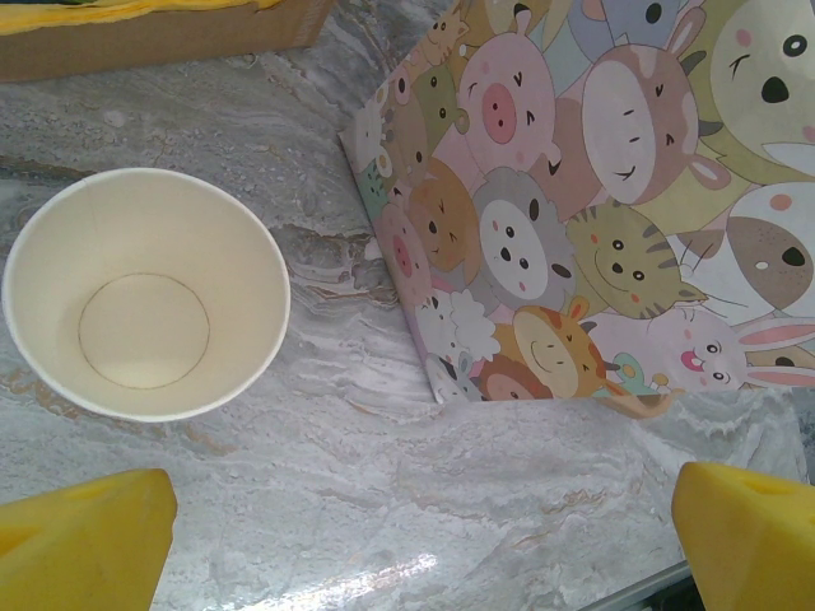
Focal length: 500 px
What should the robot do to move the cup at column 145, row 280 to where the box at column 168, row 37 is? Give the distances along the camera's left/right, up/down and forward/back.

right by 0.3 centimeters, up by 13.8 centimeters, forward by 1.7 centimeters

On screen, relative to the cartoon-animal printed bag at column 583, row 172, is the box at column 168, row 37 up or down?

up

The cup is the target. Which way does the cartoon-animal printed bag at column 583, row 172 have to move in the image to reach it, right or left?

left

